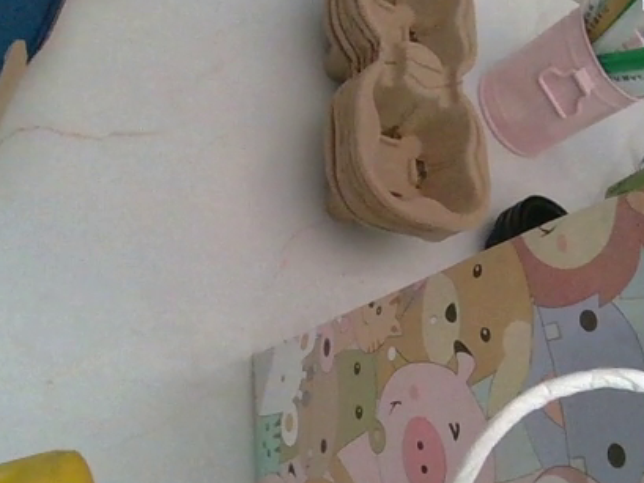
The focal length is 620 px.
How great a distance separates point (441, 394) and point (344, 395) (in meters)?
0.062

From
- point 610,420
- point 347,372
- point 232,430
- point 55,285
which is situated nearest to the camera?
point 610,420

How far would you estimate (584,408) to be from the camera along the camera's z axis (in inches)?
6.37

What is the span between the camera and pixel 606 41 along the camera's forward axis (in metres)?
0.435

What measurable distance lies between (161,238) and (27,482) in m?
0.276

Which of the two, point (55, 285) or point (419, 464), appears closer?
point (419, 464)

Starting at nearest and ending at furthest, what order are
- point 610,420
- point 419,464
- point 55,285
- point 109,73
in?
point 610,420 < point 419,464 < point 55,285 < point 109,73

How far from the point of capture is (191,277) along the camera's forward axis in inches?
14.01

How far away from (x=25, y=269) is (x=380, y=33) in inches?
9.39

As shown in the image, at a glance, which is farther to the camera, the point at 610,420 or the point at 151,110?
the point at 151,110

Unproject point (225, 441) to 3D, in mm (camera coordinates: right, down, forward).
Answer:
(-51, 107, 337)

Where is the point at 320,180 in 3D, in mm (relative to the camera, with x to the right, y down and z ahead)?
(0, -41, 424)

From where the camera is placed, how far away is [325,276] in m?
0.402

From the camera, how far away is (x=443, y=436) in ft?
0.677

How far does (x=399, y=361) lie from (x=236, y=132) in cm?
22.1

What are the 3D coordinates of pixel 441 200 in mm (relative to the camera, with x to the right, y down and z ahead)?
(81, -27, 411)

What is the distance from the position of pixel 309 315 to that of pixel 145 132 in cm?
14.4

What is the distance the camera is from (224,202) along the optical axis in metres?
0.381

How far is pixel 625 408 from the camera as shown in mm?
151

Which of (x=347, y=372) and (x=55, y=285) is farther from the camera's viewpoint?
(x=55, y=285)

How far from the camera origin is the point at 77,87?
357mm

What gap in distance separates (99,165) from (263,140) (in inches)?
4.11

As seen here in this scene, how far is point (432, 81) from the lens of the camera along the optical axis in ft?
1.306
